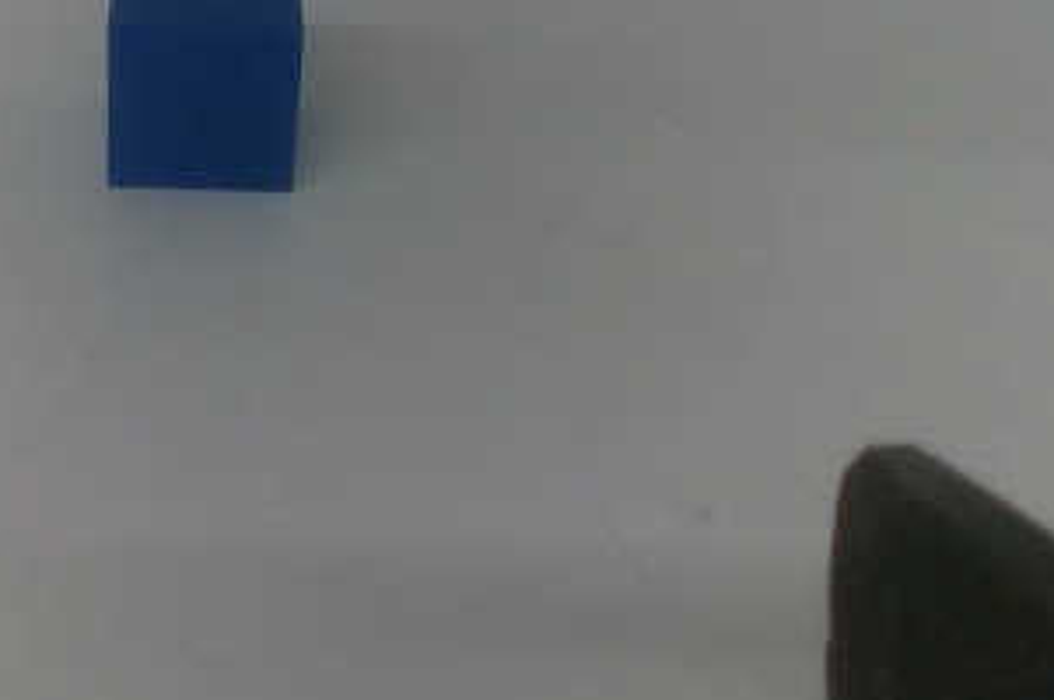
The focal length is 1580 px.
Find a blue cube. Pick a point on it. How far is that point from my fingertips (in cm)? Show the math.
Where the fingertips would meet: at (370, 592), depth ≈ 11.9 cm
Blue cube: at (204, 5), depth ≈ 41.7 cm
Forward = object depth - fingertip depth = 41.7 - 11.9 = 29.8 cm
Right of the fingertips ≈ -3.4 cm
Down from the fingertips ≈ -7.7 cm
Straight-line distance = √(forward² + right² + down²) = √(29.8² + (-3.4)² + (-7.7)²) = 31.0 cm
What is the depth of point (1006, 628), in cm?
9.3
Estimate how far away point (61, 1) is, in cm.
53.1
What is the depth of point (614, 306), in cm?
40.5
